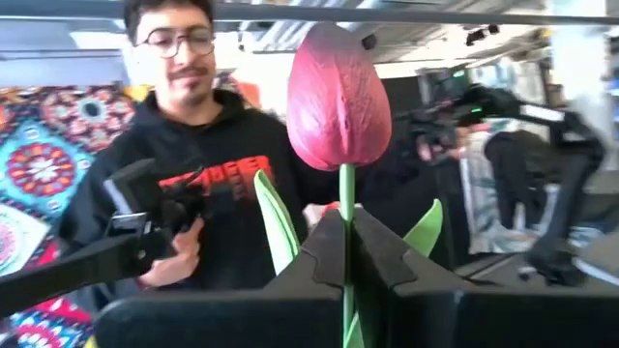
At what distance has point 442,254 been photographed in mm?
2719

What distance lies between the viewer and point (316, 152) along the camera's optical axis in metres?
0.104

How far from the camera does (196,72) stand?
1.953 feet

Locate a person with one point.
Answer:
(209, 188)

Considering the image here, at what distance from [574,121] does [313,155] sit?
2.674 feet

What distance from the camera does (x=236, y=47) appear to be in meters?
3.522

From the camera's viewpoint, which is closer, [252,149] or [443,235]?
[252,149]

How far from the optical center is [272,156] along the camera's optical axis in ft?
2.195

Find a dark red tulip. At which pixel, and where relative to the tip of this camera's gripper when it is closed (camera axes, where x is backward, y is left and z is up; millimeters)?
(338, 97), offset (10, 1, 42)

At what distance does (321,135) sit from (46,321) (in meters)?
1.614

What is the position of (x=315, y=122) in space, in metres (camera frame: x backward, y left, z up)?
(-0.102, -0.002, 0.016)

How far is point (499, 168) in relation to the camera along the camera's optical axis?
2290mm

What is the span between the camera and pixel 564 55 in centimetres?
362.1

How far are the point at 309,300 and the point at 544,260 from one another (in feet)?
2.865

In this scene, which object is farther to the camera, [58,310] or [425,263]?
[58,310]

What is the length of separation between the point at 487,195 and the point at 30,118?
3.101 m

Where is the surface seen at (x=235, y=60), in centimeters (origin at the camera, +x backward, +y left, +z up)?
(-350.7, 81.9, 126.4)

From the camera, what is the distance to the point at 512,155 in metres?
2.263

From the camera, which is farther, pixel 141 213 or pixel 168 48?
pixel 168 48
